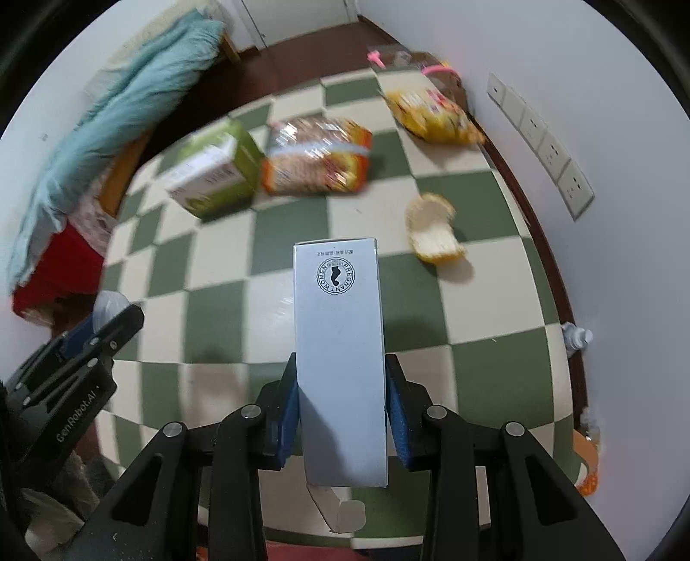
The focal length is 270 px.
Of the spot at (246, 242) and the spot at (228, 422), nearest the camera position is the spot at (228, 422).
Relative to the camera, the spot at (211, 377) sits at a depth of 211mm.
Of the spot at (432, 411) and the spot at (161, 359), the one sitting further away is the spot at (161, 359).
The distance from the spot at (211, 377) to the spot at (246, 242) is 133mm.
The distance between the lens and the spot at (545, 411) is 143mm.
